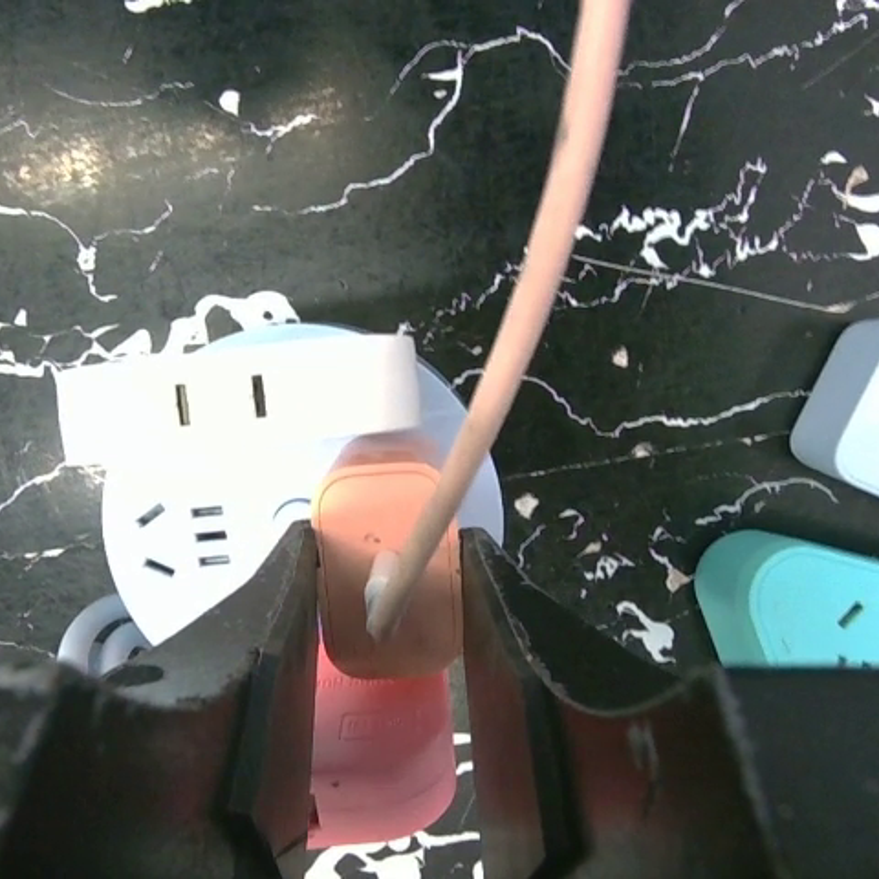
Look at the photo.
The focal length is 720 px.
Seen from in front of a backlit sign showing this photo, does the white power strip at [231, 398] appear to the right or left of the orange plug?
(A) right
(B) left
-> B
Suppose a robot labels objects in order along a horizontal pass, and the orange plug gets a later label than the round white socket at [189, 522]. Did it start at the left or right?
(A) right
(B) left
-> B
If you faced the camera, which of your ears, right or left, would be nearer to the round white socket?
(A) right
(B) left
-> A
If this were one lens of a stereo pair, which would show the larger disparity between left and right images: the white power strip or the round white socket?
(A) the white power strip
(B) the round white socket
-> A
